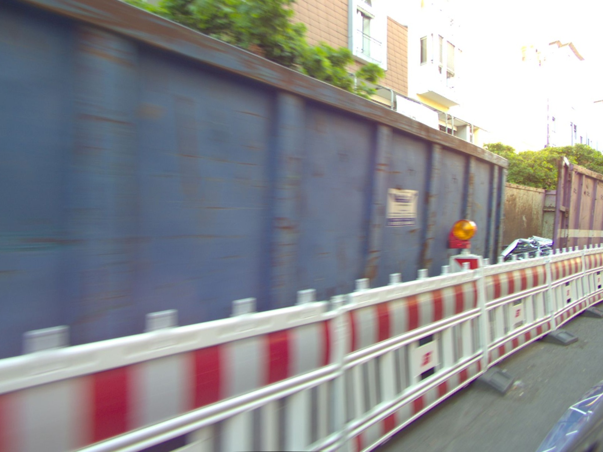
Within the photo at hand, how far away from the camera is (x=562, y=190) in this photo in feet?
20.8

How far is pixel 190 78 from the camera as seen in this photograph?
4.74ft

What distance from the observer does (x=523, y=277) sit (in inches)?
181

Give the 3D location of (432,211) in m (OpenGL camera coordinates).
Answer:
(1.21, 0.14, -3.55)

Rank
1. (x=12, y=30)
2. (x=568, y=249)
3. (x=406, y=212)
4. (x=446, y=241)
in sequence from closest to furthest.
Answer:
(x=12, y=30) → (x=406, y=212) → (x=446, y=241) → (x=568, y=249)

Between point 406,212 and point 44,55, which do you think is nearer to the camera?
point 44,55

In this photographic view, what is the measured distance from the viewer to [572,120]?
39265 millimetres

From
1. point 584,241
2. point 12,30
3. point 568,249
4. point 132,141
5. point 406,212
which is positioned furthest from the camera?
point 584,241

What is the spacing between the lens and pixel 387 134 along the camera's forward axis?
2.81 m

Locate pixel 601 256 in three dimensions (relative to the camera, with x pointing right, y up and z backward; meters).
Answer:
(5.81, -0.56, -7.62)

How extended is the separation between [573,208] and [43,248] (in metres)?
8.63

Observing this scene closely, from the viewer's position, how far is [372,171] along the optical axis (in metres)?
2.80

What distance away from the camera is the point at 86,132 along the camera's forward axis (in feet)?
4.31

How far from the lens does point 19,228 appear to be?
120 centimetres

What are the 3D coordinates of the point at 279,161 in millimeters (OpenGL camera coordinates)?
(-116, 314, -1887)

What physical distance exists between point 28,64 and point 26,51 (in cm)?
7

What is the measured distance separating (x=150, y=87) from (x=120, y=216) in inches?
18.1

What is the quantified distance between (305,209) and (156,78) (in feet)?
3.87

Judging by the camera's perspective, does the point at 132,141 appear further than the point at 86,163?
Yes

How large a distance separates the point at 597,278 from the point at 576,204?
56.1 inches

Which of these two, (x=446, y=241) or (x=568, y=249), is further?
(x=568, y=249)

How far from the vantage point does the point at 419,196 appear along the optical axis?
3.42m

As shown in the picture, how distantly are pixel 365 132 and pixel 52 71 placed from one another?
1934 millimetres
